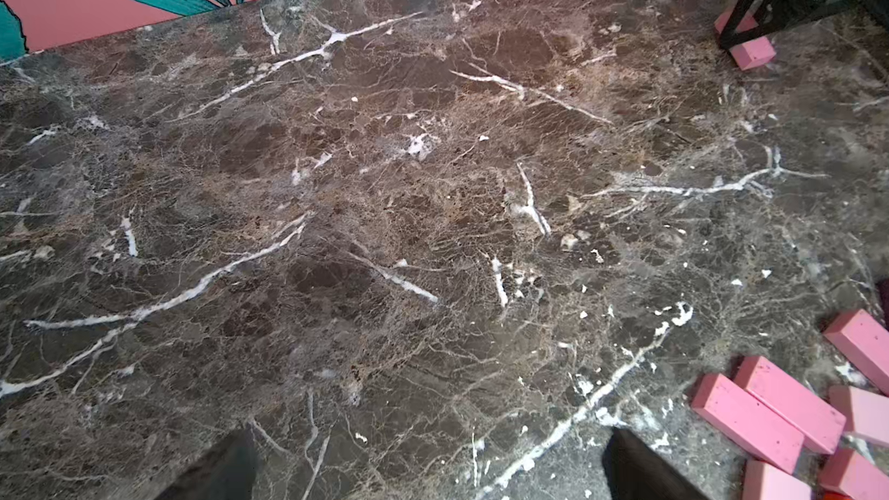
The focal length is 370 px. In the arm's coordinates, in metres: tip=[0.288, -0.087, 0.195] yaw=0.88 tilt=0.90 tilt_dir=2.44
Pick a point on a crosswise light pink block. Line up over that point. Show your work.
Crosswise light pink block: at (778, 497)
Spot straight below the gripper: (426, 431)
Gap right in the picture ≈ 0.225 m
Gap up in the picture ≈ -0.036 m
Picture right, in the arm's axes = (cos(yaw), sin(yaw)) = (cos(0.88), sin(0.88)) = (0.637, 0.771)
Picture up, in the arm's axes = (-sin(yaw), cos(yaw)) = (-0.771, 0.637)
Move = gap right × picture right + gap up × picture up = 0.225 × (0.637, 0.771) + (-0.036) × (-0.771, 0.637) = (0.171, 0.151) m
Goal = tip + move = (0.288, -0.087) + (0.171, 0.151) = (0.459, 0.064) m
Length of the move = √(0.171² + 0.151²) = 0.228 m
Lined up before moving (within 0.02 m)? 0.228 ≥ 0.02, so no
